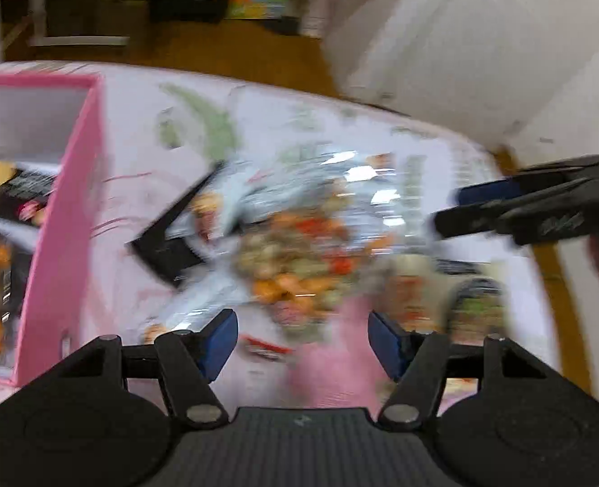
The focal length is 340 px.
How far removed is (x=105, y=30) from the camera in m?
0.970

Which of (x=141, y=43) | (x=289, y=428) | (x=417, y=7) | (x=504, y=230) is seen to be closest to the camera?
(x=289, y=428)

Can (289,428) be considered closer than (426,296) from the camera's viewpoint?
Yes

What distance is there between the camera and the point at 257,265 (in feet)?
0.849

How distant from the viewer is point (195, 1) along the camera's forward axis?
109.7cm

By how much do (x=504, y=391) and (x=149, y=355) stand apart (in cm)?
9.4

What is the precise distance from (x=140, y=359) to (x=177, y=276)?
0.535ft

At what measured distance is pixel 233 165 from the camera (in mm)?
282

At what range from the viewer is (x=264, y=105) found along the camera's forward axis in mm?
391

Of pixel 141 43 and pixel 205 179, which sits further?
pixel 141 43

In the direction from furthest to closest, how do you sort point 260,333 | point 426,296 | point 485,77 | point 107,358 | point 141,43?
point 485,77 > point 141,43 > point 426,296 > point 260,333 > point 107,358

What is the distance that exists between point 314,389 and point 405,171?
0.301 m

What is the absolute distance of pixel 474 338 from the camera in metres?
0.279

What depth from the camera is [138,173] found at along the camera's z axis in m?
0.282

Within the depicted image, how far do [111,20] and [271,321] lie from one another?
57.37 inches

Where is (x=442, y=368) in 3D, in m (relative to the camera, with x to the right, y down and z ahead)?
(0.037, 0.032, 0.077)

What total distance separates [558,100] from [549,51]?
307 mm

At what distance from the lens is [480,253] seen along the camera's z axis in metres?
0.400

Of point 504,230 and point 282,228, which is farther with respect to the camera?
point 282,228

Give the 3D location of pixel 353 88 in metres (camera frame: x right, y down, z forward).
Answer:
(0.217, -0.625, 1.247)

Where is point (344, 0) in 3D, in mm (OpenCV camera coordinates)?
(204, -1103, 1232)

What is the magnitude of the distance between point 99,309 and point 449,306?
297mm

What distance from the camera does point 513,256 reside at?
1.414ft
